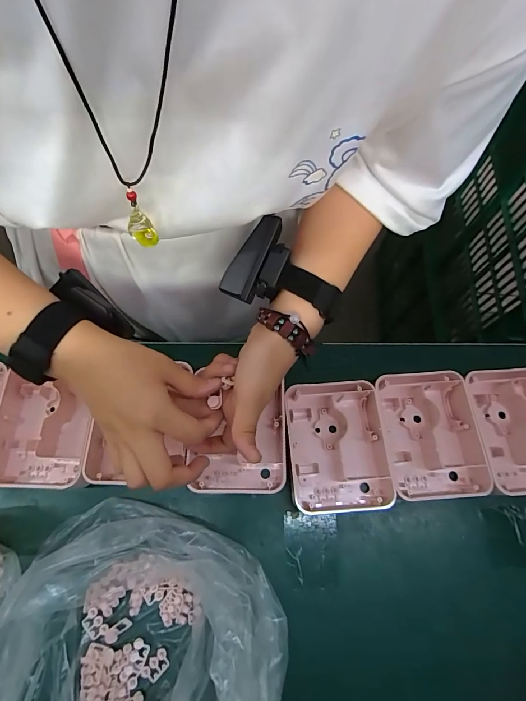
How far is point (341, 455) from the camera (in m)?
0.358
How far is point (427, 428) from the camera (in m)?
0.369
